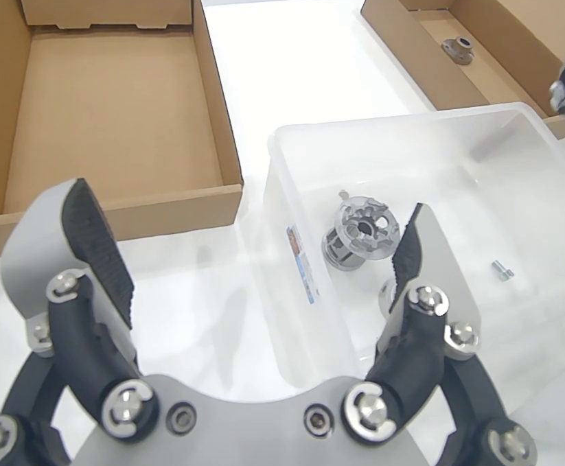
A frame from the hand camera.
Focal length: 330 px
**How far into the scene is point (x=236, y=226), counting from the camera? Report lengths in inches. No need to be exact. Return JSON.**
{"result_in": 13}

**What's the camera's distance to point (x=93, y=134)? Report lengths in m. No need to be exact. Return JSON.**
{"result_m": 0.31}

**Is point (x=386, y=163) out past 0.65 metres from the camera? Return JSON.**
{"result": false}

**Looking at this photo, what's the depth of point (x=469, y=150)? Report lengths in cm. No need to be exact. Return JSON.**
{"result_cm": 41}

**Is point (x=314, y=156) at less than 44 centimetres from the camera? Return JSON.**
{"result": true}

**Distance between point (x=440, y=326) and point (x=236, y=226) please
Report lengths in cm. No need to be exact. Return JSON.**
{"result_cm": 25}

